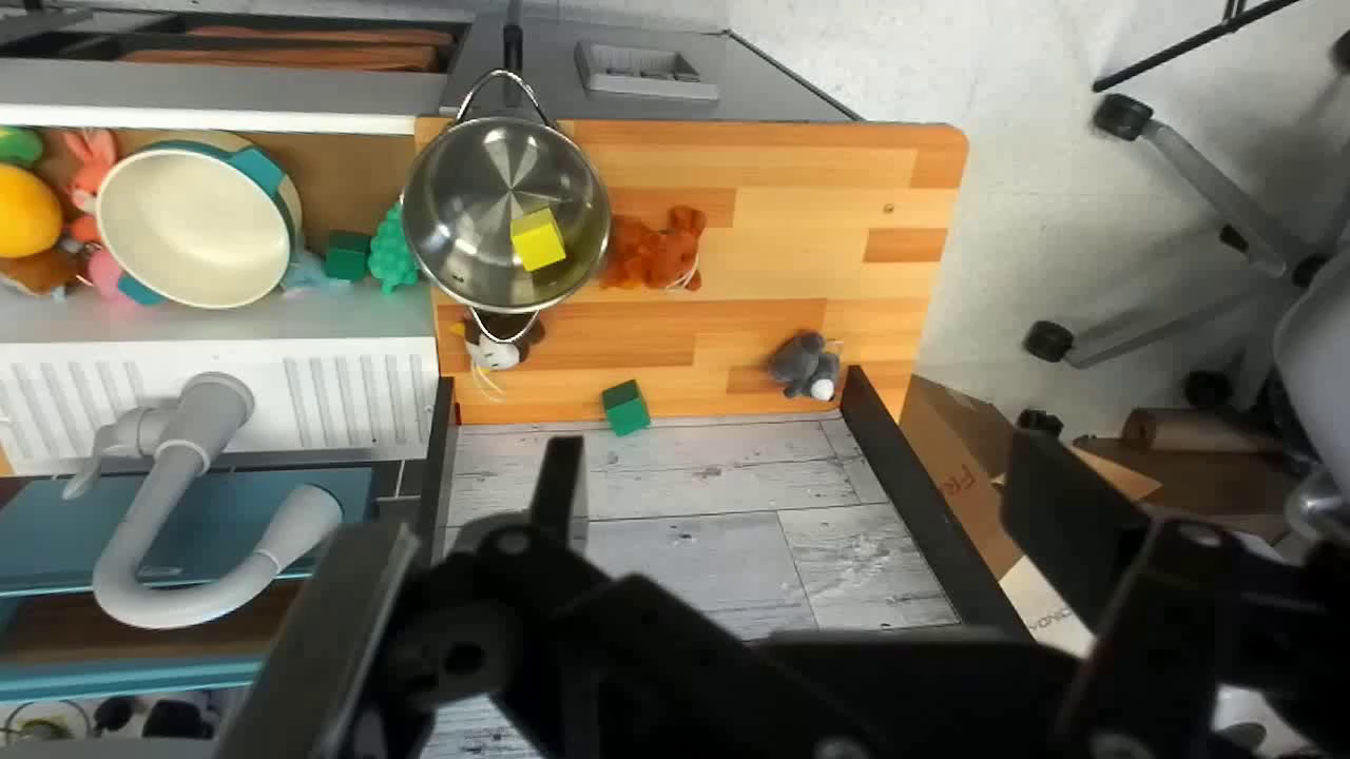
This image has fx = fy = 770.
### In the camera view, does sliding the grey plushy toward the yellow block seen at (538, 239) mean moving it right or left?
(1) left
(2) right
1

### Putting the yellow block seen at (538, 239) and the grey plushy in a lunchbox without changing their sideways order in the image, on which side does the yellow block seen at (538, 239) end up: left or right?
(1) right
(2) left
2

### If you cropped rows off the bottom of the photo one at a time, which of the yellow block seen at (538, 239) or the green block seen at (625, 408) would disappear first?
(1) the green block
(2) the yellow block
1

